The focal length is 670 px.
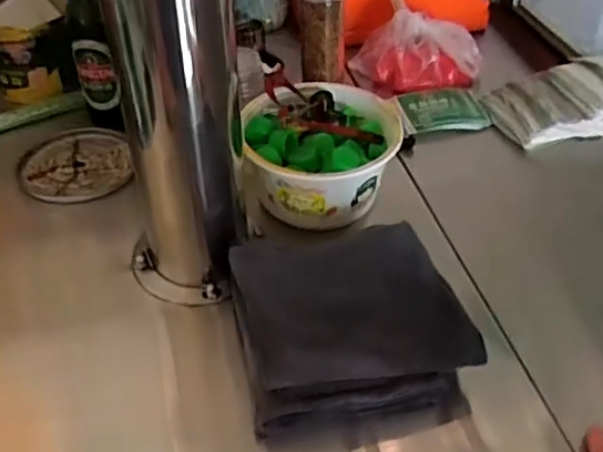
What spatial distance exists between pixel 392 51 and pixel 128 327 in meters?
0.793

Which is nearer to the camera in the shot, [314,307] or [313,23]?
[314,307]

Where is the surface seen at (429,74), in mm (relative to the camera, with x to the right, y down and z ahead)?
(173, -204, 910)

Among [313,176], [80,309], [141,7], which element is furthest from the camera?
[80,309]

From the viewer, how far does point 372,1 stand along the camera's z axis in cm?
100.1

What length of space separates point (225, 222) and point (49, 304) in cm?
76.9

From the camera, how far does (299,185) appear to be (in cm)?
67.2

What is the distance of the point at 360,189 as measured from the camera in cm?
69.7

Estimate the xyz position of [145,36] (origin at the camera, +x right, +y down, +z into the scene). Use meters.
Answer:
(-0.119, -0.145, 0.509)

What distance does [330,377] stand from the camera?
0.527 meters

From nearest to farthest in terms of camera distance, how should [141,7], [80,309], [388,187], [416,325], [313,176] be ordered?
1. [141,7]
2. [416,325]
3. [313,176]
4. [388,187]
5. [80,309]

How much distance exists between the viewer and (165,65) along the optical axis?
52.5 cm

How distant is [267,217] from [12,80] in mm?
424

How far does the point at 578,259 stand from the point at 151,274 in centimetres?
67.9

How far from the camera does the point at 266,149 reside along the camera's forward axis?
2.281 ft

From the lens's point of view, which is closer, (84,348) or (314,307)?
(314,307)

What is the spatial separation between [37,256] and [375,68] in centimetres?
72.8

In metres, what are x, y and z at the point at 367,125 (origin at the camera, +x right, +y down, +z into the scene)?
(0.073, -0.111, 0.745)

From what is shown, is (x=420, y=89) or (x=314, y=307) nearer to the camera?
(x=314, y=307)

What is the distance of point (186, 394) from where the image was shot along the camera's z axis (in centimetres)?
83.3

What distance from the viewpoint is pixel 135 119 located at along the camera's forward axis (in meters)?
0.563

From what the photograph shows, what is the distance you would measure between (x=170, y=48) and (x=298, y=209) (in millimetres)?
244

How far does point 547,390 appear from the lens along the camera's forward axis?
102.0cm
